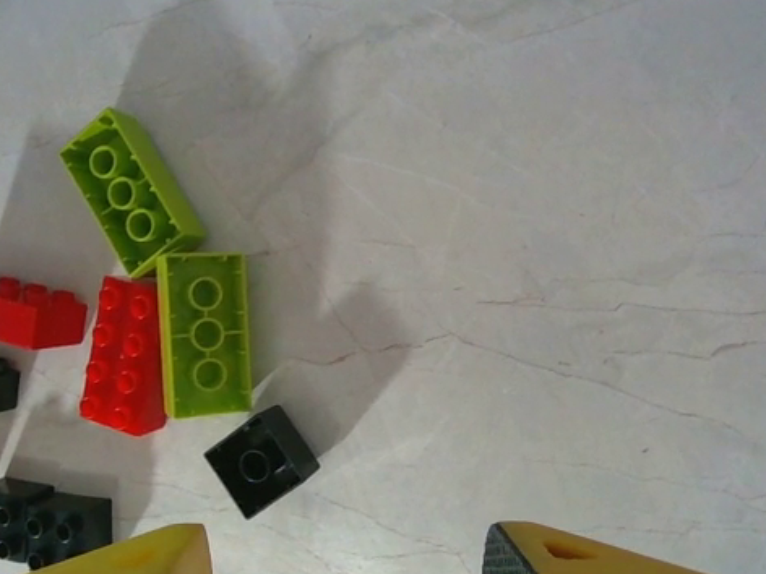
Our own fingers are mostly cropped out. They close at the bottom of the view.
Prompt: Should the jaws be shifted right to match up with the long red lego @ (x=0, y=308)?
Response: no

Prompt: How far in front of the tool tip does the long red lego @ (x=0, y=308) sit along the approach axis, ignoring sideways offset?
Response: approx. 17.6 cm

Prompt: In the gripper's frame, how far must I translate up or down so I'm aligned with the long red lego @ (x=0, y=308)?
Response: 4.3 cm down

